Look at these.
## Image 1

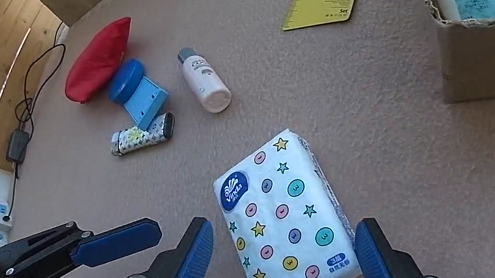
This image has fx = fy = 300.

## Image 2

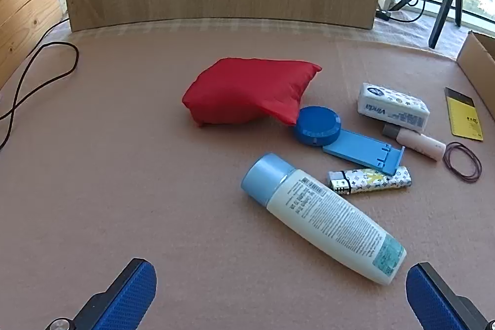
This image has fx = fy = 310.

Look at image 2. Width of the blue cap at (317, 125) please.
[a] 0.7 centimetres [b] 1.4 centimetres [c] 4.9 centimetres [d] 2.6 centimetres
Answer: [c]
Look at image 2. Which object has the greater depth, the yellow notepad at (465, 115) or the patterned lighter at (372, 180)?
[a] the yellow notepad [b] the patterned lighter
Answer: [a]
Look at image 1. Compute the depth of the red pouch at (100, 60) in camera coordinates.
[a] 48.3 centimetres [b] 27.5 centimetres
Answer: [b]
